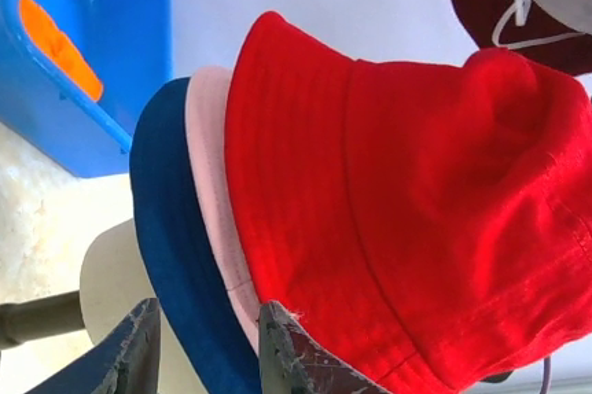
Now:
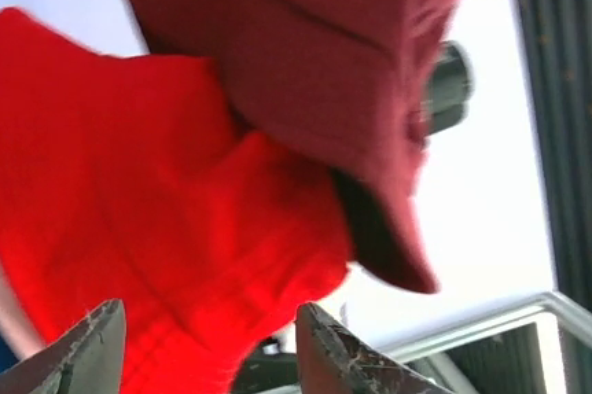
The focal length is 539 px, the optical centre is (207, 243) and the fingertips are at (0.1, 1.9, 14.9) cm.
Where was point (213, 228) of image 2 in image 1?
[474, 258]
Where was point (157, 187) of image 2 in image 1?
[415, 209]
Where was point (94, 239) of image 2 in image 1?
[343, 257]
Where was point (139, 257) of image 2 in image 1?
[386, 279]
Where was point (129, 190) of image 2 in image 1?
[385, 209]
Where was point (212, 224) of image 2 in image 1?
[473, 254]
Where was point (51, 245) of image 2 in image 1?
[299, 258]
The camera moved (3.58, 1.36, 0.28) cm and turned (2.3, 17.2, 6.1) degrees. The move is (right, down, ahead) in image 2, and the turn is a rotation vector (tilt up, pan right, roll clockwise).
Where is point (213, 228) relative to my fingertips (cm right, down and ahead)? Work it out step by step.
Same point in image 1: (474, 258)
Lens distortion: small
With the camera's turn undone = (474, 258) rotated by (-2.3, -17.2, -6.1) degrees = (295, 260)
Disparity in x = 295 - 213 = 82 px
Pixels from centre = 295 - 207 = 88 px
Depth = (focal length × move right - pixels from centre × move ahead) / disparity = (539 × 3.58 - 88 × 0.28) / 82 = (1929.62 - 24.64) / 82 = 1904.98 / 82 = 23.2 cm
Right of the camera = (x - centre x) × depth / focal length = (213 - 207) × 23.2 / 539 = 0.3 cm
Down from the camera = (y - centre y) × depth / focal length = (228 - 243) × 23.2 / 539 = -0.6 cm
Offset = (right, down, depth) - fingertips = (0.3, -0.6, 23.2) - (0.1, 1.9, 14.9) = (0.2, -2.5, 8.3) cm
Would the fingertips close on that exact spot? no
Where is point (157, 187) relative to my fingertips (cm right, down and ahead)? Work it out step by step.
Same point in image 1: (415, 209)
Lens distortion: small
With the camera's turn undone = (415, 209) rotated by (-2.3, -17.2, -6.1) degrees = (241, 220)
Disparity in x = 241 - 157 = 84 px
Pixels from centre = 241 - 207 = 34 px
Depth = (focal length × move right - pixels from centre × move ahead) / disparity = (539 × 3.58 - 34 × 0.28) / 84 = (1929.62 - 9.52) / 84 = 1920.1 / 84 = 22.9 cm
Right of the camera = (x - centre x) × depth / focal length = (157 - 207) × 22.9 / 539 = -2.1 cm
Down from the camera = (y - centre y) × depth / focal length = (187 - 243) × 22.9 / 539 = -2.4 cm
Offset = (right, down, depth) - fingertips = (-2.1, -2.4, 22.9) - (0.1, 1.9, 14.9) = (-2.2, -4.3, 8.0) cm
Would the fingertips close on that exact spot? no
